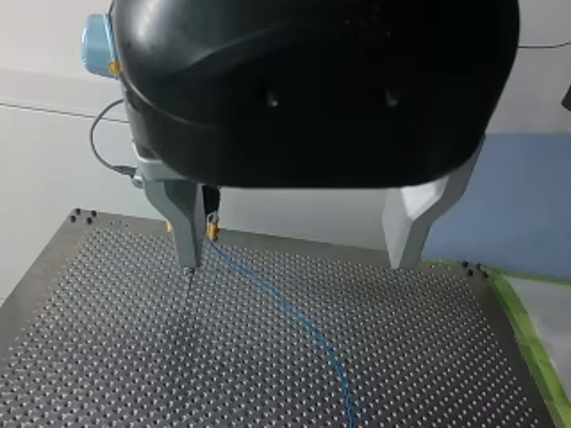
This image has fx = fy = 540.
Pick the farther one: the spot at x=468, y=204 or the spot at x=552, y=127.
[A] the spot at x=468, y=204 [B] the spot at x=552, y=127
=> B
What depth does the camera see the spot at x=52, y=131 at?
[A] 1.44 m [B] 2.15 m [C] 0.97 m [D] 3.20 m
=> A
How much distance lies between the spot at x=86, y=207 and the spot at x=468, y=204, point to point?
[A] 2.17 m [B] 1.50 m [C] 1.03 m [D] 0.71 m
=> C
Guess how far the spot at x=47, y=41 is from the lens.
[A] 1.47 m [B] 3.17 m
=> A
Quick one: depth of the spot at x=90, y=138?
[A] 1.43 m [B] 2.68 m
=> A
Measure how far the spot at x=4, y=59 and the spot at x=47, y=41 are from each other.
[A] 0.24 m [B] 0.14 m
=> B
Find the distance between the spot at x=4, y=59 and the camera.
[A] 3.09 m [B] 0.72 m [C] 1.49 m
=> C
